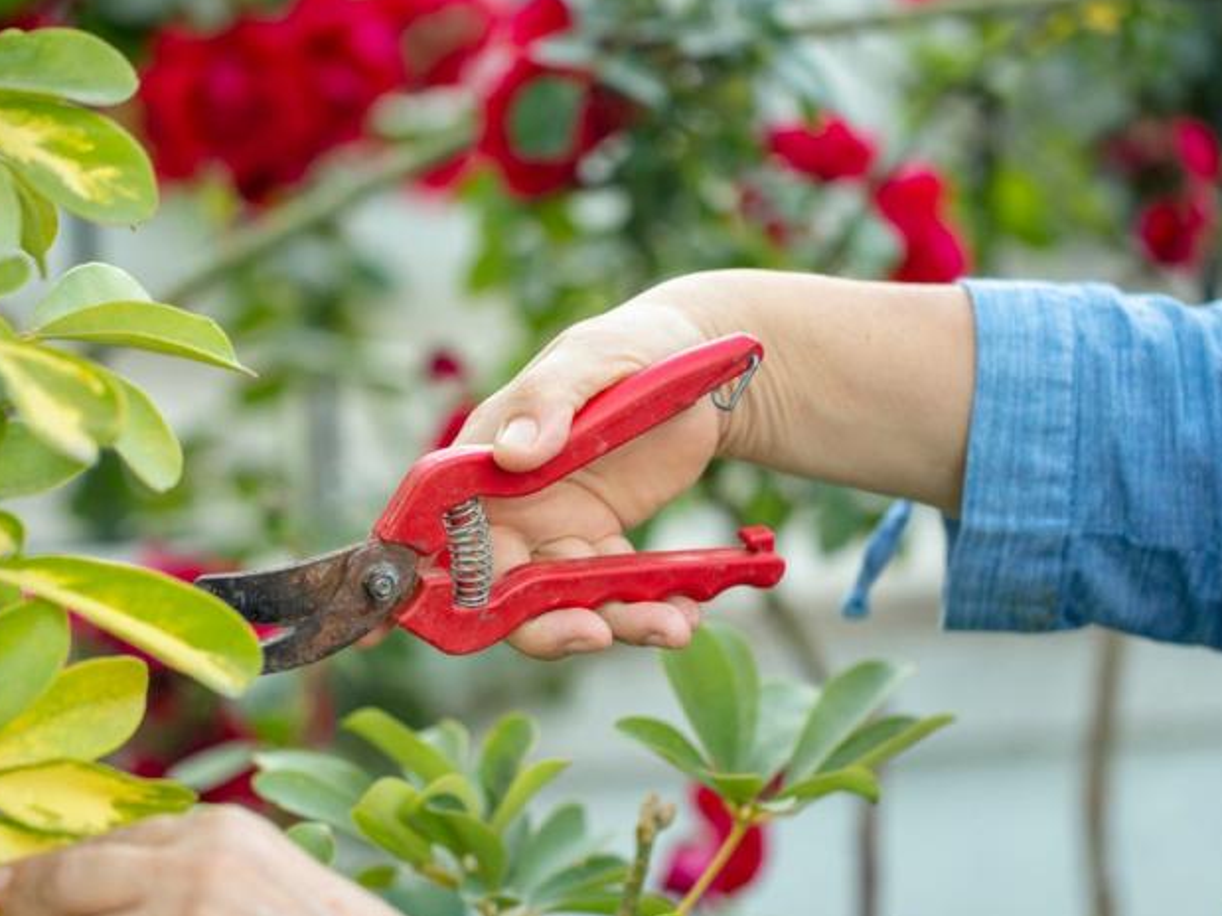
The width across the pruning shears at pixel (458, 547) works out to 0.060 meters.
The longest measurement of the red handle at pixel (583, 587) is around 0.128 meters.
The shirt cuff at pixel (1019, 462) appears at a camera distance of 1.156 meters.
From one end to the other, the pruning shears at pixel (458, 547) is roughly 0.186 meters.
